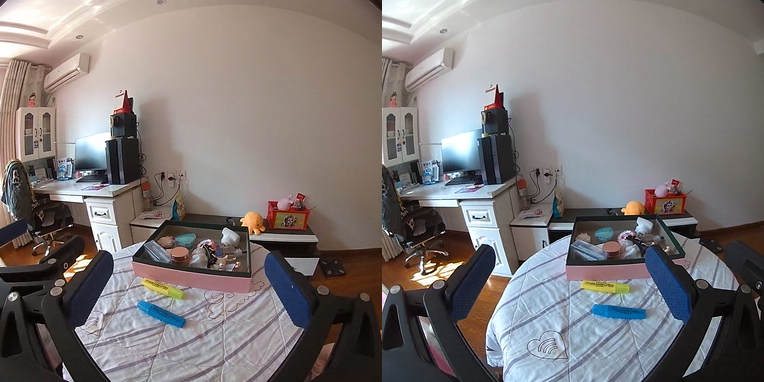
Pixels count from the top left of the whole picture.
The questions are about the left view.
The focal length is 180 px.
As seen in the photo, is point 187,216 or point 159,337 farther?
point 187,216

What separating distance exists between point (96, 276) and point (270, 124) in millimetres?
1538

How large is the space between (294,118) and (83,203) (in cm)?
245.5

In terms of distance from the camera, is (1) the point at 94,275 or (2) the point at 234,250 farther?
(2) the point at 234,250

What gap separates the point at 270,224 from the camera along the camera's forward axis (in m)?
1.30

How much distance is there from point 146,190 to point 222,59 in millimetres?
1360

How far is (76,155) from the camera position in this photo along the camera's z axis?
1624 millimetres

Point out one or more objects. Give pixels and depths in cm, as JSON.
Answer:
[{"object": "pink box", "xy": [191, 275], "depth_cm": 36.3}, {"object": "blue highlighter", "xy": [160, 313], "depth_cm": 28.0}, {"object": "yellow highlighter", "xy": [163, 288], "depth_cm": 35.1}, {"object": "tabletop", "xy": [221, 338], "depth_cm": 23.2}]

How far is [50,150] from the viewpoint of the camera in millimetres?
1844

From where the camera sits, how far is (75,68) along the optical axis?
140.5 cm

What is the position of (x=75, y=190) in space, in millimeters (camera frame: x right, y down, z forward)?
(-975, -21, 1319)

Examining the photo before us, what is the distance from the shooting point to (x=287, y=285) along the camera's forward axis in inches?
3.21

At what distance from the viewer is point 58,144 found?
1.89 m

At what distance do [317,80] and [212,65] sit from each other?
967 millimetres

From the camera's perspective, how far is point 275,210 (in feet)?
4.10

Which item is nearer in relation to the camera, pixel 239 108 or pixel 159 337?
pixel 159 337

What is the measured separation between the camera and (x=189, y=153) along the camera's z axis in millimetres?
1523

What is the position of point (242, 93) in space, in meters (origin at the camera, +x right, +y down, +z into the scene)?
(0.429, -0.814, 1.310)
